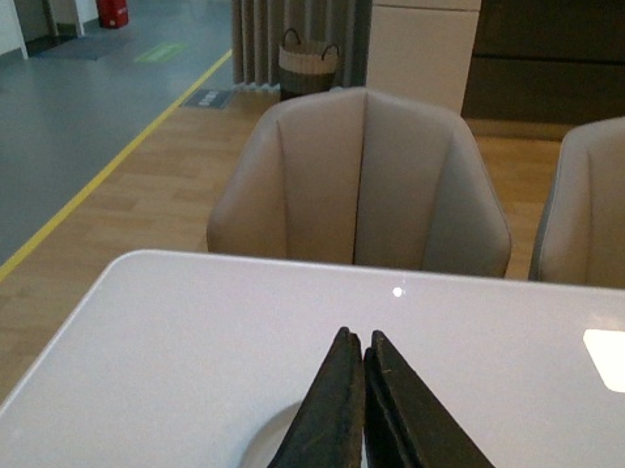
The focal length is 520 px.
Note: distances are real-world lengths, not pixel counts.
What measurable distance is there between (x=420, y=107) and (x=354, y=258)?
28.4 centimetres

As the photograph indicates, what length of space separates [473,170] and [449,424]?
2.595 ft

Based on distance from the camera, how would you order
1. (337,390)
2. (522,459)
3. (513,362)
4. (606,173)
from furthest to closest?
(606,173), (513,362), (522,459), (337,390)

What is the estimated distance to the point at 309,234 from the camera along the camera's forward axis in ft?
3.034

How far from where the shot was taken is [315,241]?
3.057 ft

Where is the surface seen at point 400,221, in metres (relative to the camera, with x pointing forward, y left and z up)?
(0.890, -0.150, 0.021)

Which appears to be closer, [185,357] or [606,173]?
[185,357]

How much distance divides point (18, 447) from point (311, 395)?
520 millimetres

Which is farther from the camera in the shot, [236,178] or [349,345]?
[236,178]

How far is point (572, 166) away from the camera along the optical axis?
31.68 inches

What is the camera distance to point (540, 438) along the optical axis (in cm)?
49.9

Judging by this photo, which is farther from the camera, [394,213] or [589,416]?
[394,213]

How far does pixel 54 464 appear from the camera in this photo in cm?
46.8

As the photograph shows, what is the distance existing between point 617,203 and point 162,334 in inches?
28.05

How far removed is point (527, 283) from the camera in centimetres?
72.2

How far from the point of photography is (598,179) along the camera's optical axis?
31.42 inches

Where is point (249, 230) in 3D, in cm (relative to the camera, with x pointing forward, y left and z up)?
(84.5, 10.2, 0.5)

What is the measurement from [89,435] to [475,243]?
0.589m

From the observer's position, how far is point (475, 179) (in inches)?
32.03

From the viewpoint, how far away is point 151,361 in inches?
23.02

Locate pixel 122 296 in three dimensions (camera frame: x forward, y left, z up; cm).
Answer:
(68.8, 25.2, -8.2)

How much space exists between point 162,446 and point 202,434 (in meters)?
0.037

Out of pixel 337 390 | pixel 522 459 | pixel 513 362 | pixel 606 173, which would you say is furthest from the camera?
pixel 606 173
